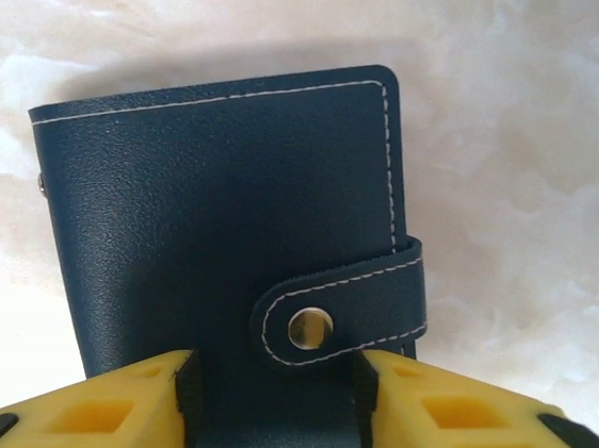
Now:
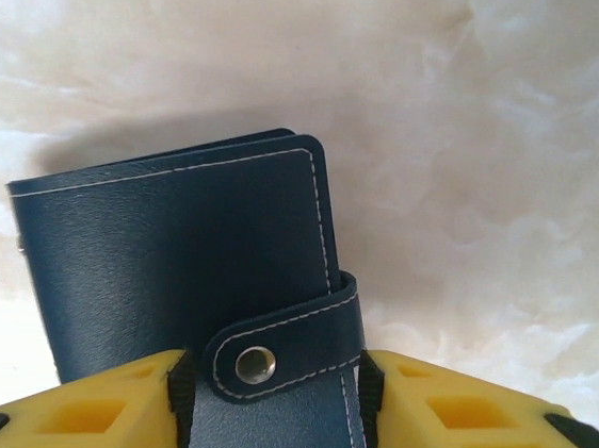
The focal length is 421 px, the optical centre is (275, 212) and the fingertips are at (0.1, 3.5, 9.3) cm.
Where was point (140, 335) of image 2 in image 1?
[178, 291]
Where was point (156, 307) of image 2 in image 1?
[199, 256]
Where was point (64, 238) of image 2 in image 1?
[96, 174]
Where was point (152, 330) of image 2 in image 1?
[194, 284]
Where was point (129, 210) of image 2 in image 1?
[174, 142]
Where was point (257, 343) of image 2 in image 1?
[313, 304]
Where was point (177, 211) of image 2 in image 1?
[229, 145]
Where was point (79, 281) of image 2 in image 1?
[110, 225]
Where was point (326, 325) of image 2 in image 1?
[389, 288]
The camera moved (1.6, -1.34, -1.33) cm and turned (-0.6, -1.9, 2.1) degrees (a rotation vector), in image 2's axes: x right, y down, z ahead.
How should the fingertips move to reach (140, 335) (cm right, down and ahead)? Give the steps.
Match in image 1: (178, 291)
Lens distortion: small
Corrected for the turn = (178, 291) rotated by (0.6, 1.9, -2.1) degrees = (196, 289)
Disparity in x = 196 - 140 = 56 px
Pixels from centre = 196 - 275 = -79 px
Depth = (focal length · move right - pixels from centre · move ahead) / disparity = (421 · 1.6 - (-79) · (-1.33)) / 56 = (673.6 - 105.07) / 56 = 568.53 / 56 = 10.2 cm
Right of the camera = (x - centre x) · depth / focal length = (140 - 275) · 10.2 / 421 = -3.3 cm
Down from the camera = (y - centre y) · depth / focal length = (335 - 212) · 10.2 / 421 = 3.0 cm
Offset = (right, down, depth) - fingertips = (-3.3, 3.0, 10.2) - (0.1, 3.5, 9.3) = (-3.4, -0.5, 0.9) cm
Between the fingers? maybe
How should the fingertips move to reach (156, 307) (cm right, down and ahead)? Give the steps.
Match in image 1: (199, 256)
Lens distortion: small
Corrected for the turn = (199, 256) rotated by (0.6, 1.9, -2.1) degrees = (215, 254)
Disparity in x = 215 - 156 = 59 px
Pixels from centre = 215 - 275 = -60 px
Depth = (focal length · move right - pixels from centre · move ahead) / disparity = (421 · 1.6 - (-60) · (-1.33)) / 59 = (673.6 - 79.8) / 59 = 593.8 / 59 = 10.1 cm
Right of the camera = (x - centre x) · depth / focal length = (156 - 275) · 10.1 / 421 = -2.9 cm
Down from the camera = (y - centre y) · depth / focal length = (307 - 212) · 10.1 / 421 = 2.3 cm
Offset = (right, down, depth) - fingertips = (-2.9, 2.3, 10.1) - (0.1, 3.5, 9.3) = (-3.0, -1.2, 0.8) cm
Between the fingers? maybe
